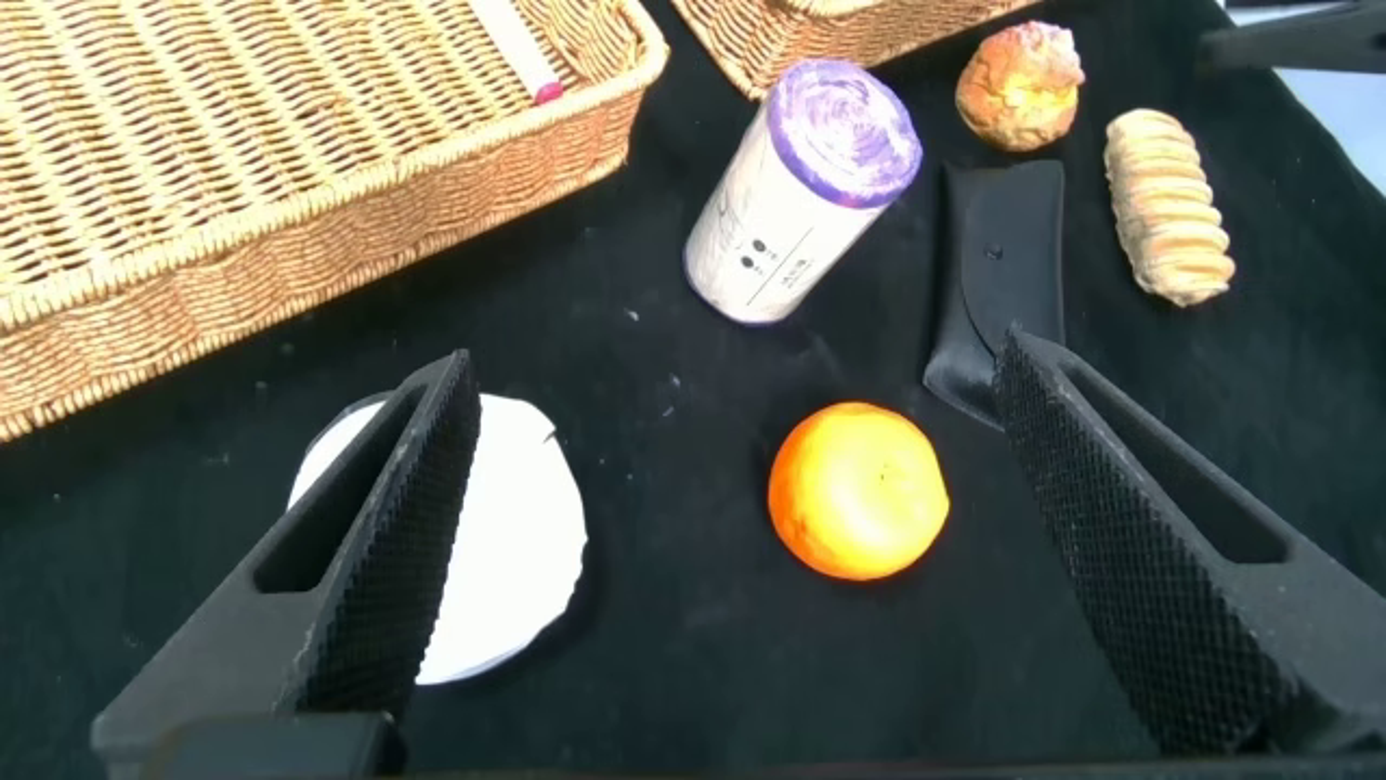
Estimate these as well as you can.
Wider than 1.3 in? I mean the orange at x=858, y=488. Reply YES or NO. YES.
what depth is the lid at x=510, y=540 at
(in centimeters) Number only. 24.8
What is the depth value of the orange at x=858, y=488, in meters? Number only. 0.279
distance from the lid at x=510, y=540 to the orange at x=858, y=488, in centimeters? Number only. 13.6
